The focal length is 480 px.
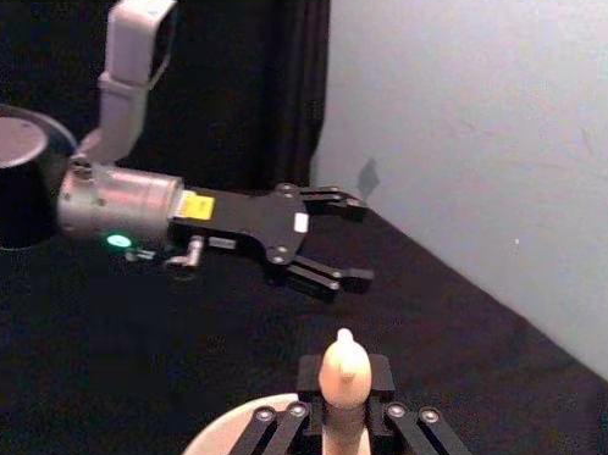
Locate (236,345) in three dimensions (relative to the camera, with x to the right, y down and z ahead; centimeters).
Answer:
(-6.1, 10.7, 43.9)

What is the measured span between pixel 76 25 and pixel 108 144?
63.1 centimetres

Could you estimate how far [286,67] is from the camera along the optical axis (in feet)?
3.09

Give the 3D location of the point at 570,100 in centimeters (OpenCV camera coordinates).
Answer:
(26.2, -12.5, 45.7)

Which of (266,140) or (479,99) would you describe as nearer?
(479,99)

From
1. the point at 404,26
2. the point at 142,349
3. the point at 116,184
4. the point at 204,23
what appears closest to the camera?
the point at 116,184

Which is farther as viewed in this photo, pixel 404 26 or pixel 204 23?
pixel 204 23

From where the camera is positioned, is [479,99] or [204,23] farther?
[204,23]

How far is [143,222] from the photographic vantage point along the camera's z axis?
34.3cm

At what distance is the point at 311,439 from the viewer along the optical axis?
13.0 centimetres

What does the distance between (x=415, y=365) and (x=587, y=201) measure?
0.748ft

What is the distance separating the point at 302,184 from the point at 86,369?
0.70m

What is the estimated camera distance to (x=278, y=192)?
1.265 ft

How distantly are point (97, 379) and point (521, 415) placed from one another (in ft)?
1.11

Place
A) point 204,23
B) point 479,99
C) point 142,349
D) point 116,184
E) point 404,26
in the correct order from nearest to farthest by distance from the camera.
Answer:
point 116,184 < point 142,349 < point 479,99 < point 404,26 < point 204,23

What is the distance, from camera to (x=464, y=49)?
1.926 ft

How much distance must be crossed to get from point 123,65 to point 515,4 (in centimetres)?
43.9

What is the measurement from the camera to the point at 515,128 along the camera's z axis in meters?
0.52

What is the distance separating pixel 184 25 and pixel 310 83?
257 millimetres

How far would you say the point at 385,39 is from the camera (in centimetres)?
74.6

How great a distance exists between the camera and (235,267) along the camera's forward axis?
57.8cm

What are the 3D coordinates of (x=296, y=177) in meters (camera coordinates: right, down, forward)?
(-0.016, -0.107, 1.024)

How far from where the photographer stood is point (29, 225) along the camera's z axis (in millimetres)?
345
